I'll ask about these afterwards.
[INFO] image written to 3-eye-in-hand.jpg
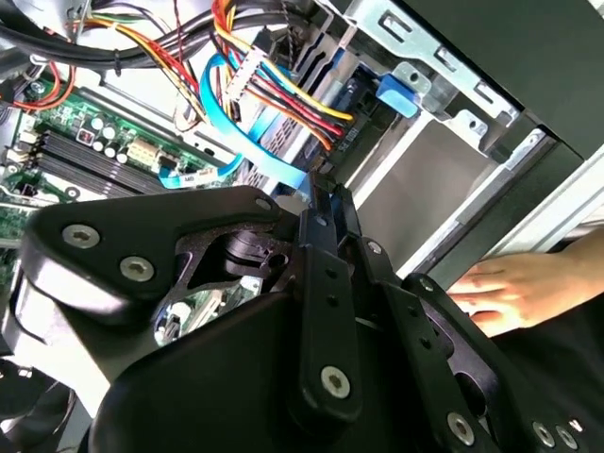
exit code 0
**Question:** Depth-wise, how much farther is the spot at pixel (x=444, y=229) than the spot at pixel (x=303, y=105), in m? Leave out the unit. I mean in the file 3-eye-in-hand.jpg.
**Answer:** 0.031

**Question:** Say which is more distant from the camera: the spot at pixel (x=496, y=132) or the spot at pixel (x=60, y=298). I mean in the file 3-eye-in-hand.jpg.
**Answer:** spot at pixel (x=496, y=132)

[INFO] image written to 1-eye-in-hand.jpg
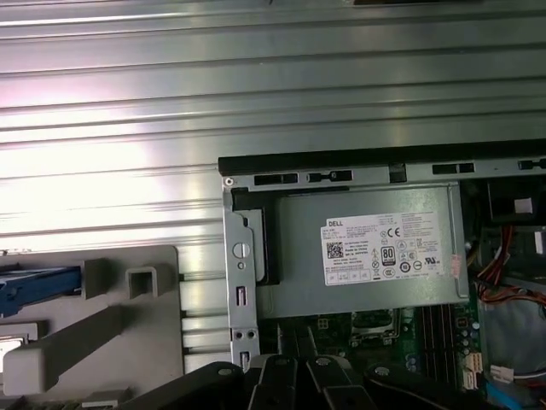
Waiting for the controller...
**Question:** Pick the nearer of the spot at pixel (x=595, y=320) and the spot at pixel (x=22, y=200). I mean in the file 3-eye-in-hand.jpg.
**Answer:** spot at pixel (x=22, y=200)

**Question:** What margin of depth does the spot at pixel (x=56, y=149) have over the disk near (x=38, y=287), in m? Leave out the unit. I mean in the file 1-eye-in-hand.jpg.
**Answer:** 0.106

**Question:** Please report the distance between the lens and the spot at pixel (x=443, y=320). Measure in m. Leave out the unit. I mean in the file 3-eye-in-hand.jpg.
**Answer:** 0.109

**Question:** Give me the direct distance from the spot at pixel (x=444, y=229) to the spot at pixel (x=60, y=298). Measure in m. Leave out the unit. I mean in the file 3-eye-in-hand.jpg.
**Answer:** 0.159

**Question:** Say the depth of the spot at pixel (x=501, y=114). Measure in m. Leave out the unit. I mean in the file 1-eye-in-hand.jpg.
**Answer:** 0.385

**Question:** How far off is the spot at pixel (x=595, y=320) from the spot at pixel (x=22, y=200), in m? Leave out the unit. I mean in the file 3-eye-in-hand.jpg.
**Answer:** 0.748

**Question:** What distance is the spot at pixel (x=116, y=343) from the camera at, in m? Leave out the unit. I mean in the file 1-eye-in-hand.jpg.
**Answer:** 0.356

